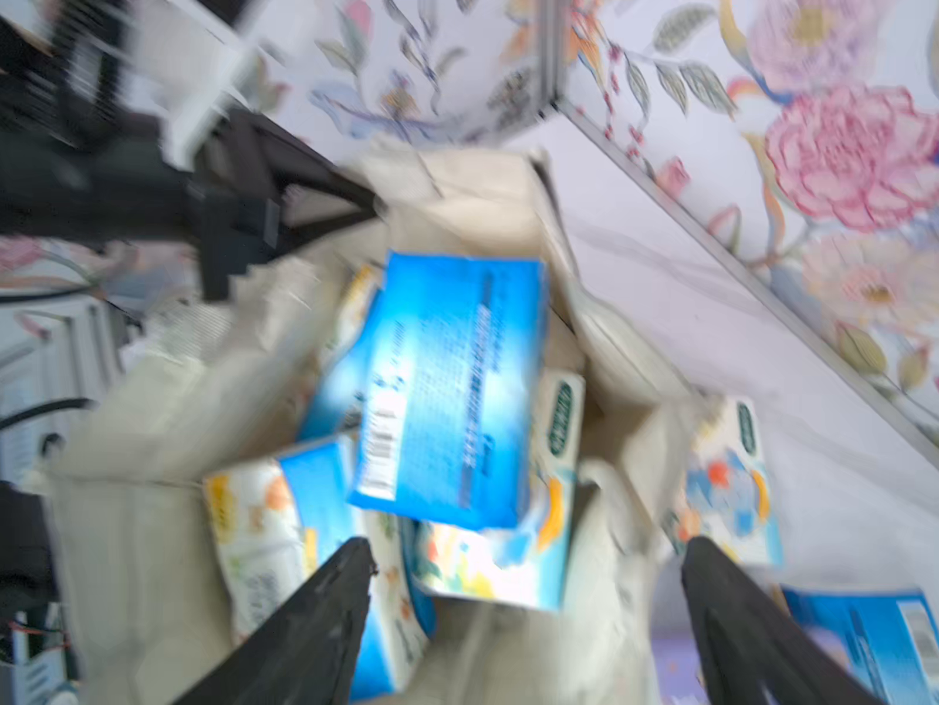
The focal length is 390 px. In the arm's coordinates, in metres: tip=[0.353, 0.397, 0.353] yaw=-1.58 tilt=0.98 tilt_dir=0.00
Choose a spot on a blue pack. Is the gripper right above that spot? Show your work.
Blue pack: pixel (459, 333)
Going straight down, the gripper lands at: (531, 573)
Offset right in the picture ≈ -0.039 m
Offset up in the picture ≈ 0.105 m
Picture right, in the arm's axes = (cos(yaw), sin(yaw)) = (cos(-1.58), sin(-1.58)) = (-0.009, -1.000)
Picture up, in the arm's axes = (-sin(yaw), cos(yaw)) = (1.000, -0.009)
Move = offset right · picture right + offset up · picture up = -0.039 · (-0.009, -1.000) + 0.105 · (1.000, -0.009) = (0.105, 0.038) m
New position = tip + move = (0.353, 0.397) + (0.105, 0.038) = (0.458, 0.435) m
Distance to move = √(0.105² + 0.038²) = 0.112 m
Lined up (within 0.02 m)? 0.112 ≥ 0.02, so no
